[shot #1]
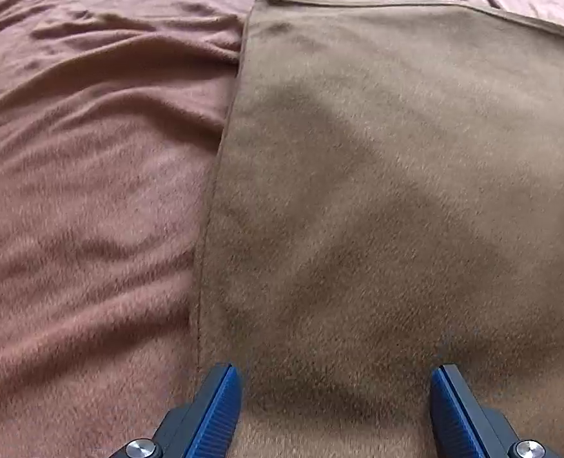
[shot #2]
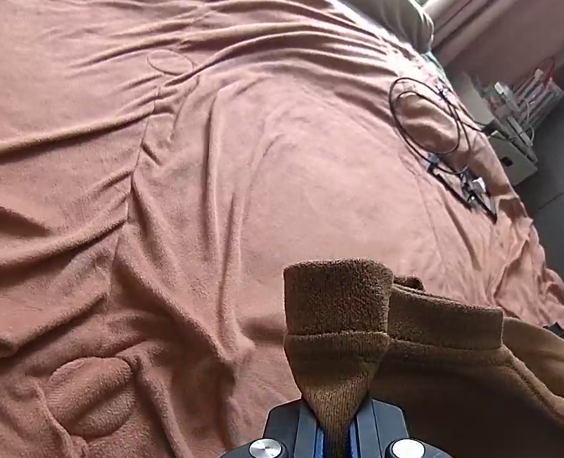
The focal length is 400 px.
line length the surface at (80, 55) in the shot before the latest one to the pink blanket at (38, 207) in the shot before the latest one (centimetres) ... 12.0
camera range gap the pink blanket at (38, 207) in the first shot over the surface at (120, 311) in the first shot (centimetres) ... 2.8
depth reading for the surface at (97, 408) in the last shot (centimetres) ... 19.2
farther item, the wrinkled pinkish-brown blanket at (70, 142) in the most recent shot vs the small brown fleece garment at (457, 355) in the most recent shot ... wrinkled pinkish-brown blanket
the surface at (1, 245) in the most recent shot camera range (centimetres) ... 20.8
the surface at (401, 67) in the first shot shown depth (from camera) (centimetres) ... 20.1
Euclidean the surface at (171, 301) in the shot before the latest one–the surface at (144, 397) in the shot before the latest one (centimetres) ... 3.7
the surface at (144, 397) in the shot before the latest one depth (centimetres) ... 12.2
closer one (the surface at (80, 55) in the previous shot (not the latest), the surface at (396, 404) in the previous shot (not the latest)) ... surface at (396, 404) in the previous shot (not the latest)
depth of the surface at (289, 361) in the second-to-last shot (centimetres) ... 11.6
